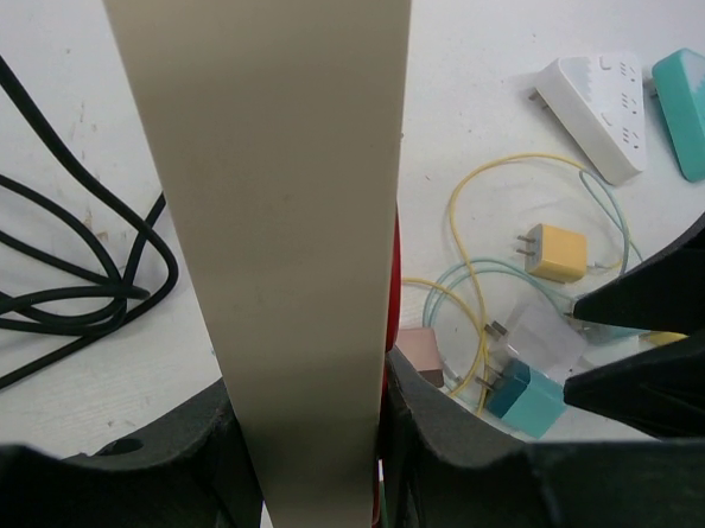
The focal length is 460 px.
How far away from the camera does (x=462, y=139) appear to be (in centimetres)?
43.6

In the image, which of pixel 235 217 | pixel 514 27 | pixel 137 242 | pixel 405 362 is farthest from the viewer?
pixel 514 27

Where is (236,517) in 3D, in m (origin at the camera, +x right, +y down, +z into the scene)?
(-0.022, 0.049, 0.088)

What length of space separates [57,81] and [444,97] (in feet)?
1.096

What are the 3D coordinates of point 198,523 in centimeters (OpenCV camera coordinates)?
(-2.2, 3.7, 6.5)

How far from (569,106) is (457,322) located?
0.784 feet

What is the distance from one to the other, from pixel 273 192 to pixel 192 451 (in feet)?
0.132

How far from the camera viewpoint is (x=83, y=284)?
321mm

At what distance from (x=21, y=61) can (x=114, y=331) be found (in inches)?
9.28

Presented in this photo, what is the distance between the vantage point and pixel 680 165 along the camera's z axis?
481mm

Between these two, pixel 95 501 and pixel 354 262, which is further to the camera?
pixel 354 262

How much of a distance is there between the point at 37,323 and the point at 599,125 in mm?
485

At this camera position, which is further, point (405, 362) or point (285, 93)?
point (405, 362)

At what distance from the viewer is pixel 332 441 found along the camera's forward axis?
104mm

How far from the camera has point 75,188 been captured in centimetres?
34.2

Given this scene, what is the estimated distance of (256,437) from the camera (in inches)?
3.93

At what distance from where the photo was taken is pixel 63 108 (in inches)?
14.19

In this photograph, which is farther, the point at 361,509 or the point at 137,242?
the point at 137,242

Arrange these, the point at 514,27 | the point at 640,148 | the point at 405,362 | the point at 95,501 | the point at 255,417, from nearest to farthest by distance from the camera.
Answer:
the point at 95,501 < the point at 255,417 < the point at 405,362 < the point at 640,148 < the point at 514,27

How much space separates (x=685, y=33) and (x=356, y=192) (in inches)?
27.55

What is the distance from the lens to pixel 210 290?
7.4 cm

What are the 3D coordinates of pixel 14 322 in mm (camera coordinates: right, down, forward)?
(-221, 38, 300)

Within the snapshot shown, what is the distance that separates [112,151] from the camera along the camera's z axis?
1.174 ft
